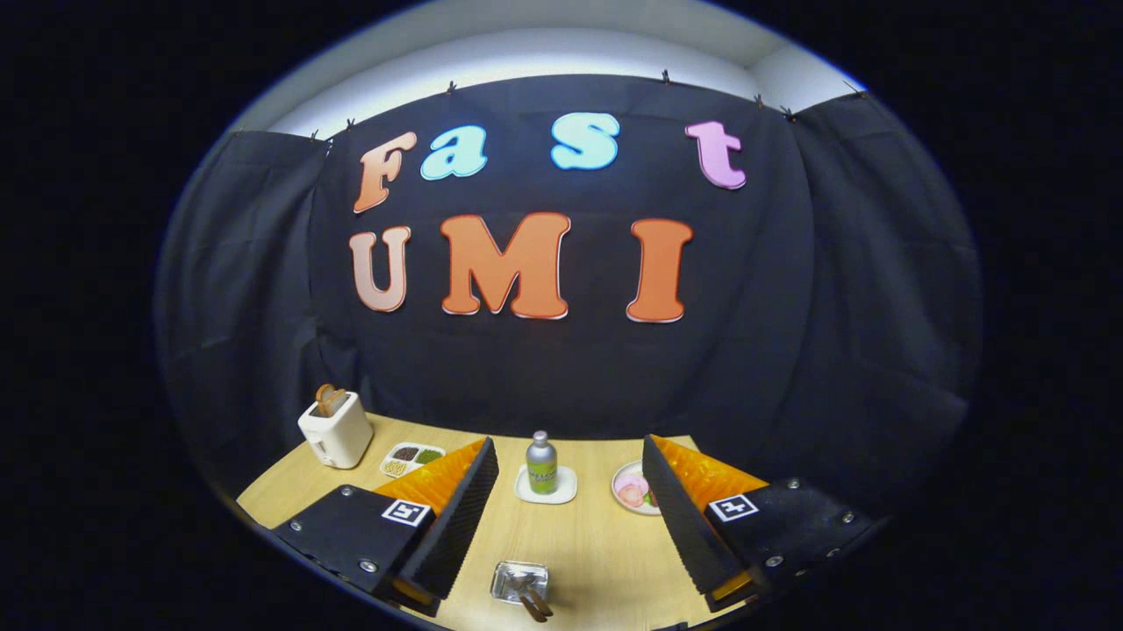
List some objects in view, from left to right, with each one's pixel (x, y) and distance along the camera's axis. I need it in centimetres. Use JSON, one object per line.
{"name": "orange letter", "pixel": [361, 244], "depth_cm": 71.0}
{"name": "orange letter", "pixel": [385, 160], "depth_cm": 62.5}
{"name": "white divided tray", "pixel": [393, 467], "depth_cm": 50.0}
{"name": "blue letter", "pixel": [458, 152], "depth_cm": 61.3}
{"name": "orange letter", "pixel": [532, 254], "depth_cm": 68.5}
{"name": "green spray bottle", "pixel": [541, 456], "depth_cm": 46.9}
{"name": "blue letter", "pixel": [588, 142], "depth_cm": 59.3}
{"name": "orange letter", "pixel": [662, 241], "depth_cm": 66.2}
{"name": "purple letter", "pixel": [713, 143], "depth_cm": 56.8}

